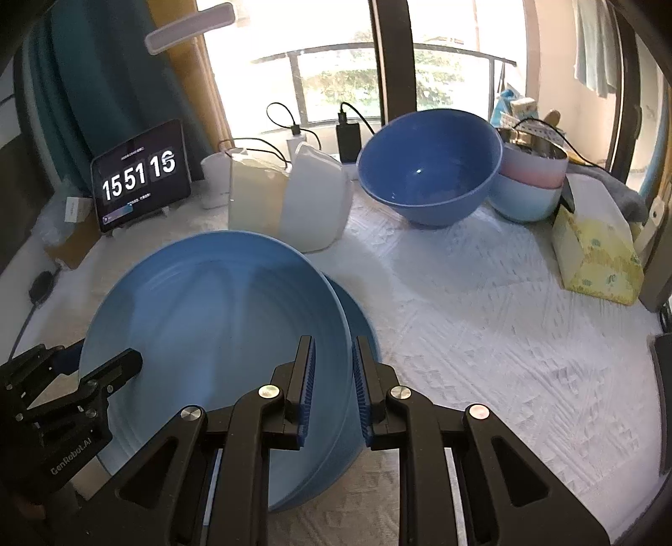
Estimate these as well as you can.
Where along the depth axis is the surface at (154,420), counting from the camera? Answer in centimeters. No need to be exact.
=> 12
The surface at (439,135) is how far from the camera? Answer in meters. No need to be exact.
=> 0.27
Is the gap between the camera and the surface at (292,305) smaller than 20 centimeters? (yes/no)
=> Yes
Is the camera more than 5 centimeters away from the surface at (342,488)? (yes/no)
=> Yes
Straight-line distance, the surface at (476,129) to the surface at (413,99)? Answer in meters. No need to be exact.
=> 0.28
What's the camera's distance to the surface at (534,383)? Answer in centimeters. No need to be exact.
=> 13
